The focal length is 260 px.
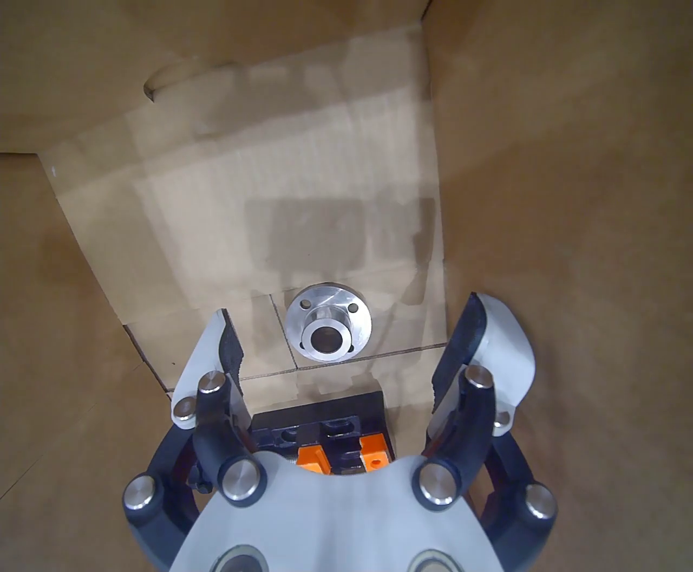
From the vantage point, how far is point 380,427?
0.190 meters

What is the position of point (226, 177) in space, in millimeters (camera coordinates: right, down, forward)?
(-61, -62, 139)

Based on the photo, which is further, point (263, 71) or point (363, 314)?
point (363, 314)

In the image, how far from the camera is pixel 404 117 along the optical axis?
0.418ft

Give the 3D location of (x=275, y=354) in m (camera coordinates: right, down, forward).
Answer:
(-0.046, 0.045, 0.191)

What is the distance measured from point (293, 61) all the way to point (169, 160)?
0.082 m

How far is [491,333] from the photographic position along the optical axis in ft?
0.274

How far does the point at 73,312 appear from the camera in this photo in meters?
0.151

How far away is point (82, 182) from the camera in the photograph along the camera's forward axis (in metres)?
0.141

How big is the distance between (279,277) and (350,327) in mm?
55

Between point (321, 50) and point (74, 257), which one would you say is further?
point (74, 257)

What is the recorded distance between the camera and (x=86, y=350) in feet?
0.510

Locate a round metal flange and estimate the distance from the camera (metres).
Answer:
(328, 329), 0.166 metres

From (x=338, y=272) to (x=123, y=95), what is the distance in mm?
141

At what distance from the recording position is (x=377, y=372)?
0.645 feet

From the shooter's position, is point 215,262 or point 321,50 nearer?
point 321,50

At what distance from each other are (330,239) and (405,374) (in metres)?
0.115

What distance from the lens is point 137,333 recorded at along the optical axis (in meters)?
0.185
